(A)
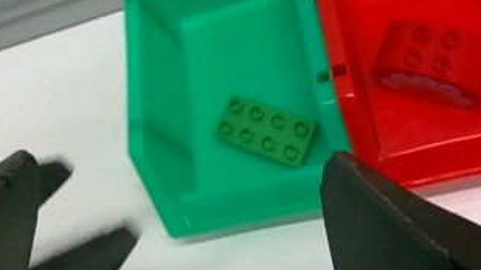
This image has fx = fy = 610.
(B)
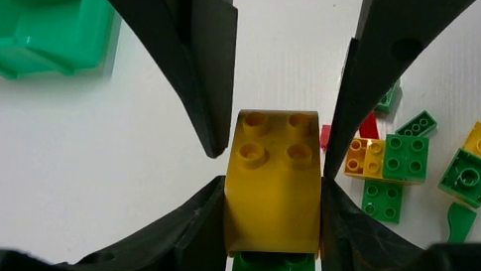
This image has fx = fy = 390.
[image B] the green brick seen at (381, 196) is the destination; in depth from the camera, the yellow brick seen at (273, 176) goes farther
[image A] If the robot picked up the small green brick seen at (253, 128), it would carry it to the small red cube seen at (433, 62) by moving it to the right in the frame.
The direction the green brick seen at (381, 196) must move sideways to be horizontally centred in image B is left.
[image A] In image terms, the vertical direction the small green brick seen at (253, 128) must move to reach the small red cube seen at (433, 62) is up.
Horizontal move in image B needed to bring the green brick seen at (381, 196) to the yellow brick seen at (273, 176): left.
